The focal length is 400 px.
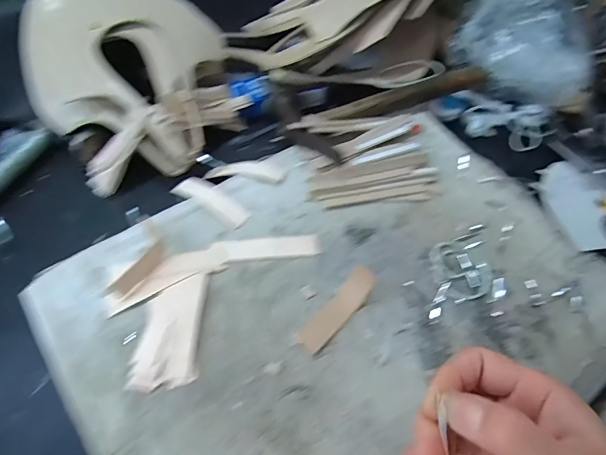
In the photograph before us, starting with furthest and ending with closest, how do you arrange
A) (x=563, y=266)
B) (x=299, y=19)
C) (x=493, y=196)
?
(x=299, y=19) → (x=493, y=196) → (x=563, y=266)

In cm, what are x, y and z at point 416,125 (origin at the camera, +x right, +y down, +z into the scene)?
(11.6, -10.4, 40.8)

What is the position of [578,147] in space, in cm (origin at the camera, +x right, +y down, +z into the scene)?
(29.4, -8.5, 42.5)

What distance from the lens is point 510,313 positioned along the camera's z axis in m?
0.31

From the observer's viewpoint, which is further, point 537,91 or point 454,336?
point 537,91

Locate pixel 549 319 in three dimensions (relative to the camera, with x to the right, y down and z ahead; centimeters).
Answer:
(19.3, 7.2, 31.1)

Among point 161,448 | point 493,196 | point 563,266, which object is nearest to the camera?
point 161,448

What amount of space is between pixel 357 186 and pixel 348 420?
0.639ft

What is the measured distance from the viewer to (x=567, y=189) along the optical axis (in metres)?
0.41

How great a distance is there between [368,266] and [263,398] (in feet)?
0.42

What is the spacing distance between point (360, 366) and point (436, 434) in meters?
0.11

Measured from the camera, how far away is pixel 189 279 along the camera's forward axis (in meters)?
0.32

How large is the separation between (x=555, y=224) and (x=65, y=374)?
0.42 metres

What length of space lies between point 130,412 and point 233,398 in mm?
69

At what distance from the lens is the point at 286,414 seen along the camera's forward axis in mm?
269

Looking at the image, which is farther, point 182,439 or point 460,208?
point 460,208

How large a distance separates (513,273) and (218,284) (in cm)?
24.3

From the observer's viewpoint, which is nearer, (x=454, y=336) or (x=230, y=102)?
(x=454, y=336)

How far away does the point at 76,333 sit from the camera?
0.30 meters

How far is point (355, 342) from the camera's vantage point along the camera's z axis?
0.968 feet

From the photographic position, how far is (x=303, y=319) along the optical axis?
30.6cm

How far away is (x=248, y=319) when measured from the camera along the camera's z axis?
305 mm

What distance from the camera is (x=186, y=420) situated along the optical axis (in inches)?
10.50
